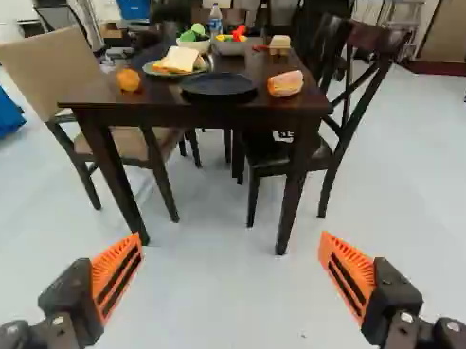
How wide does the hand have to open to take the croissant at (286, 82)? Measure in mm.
61 mm

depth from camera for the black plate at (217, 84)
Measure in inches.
30 in

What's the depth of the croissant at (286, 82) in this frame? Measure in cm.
63 cm

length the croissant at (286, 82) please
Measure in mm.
107 mm

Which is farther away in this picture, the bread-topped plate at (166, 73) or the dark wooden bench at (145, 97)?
the bread-topped plate

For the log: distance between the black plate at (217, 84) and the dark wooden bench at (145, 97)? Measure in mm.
239 mm

